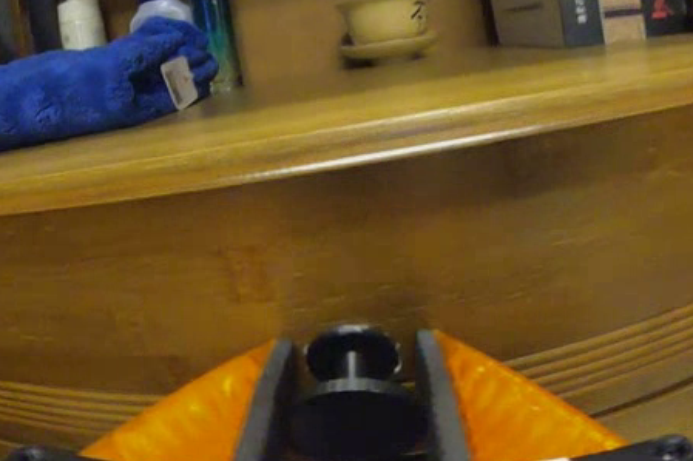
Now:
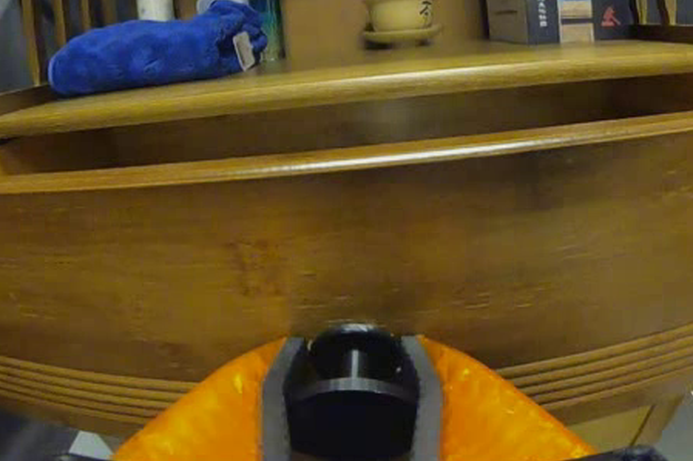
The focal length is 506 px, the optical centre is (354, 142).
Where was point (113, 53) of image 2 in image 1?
[0, 99]
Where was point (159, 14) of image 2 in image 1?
[86, 41]
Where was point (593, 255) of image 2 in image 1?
moved
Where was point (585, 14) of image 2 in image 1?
[632, 3]
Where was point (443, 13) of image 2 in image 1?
[440, 15]
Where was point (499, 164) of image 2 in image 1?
moved
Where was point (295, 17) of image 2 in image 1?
[253, 34]
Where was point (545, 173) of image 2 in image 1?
moved
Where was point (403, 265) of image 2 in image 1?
moved
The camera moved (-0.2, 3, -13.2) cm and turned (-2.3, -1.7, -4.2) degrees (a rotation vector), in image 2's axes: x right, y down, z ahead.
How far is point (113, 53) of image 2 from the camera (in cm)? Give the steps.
Same point in image 1: (0, 99)
Lens distortion: too large to triangulate
Estimated depth ≈ 40.2 cm
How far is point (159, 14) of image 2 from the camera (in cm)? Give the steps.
Same point in image 1: (86, 41)
Lens distortion: too large to triangulate
Estimated depth ≈ 59.9 cm
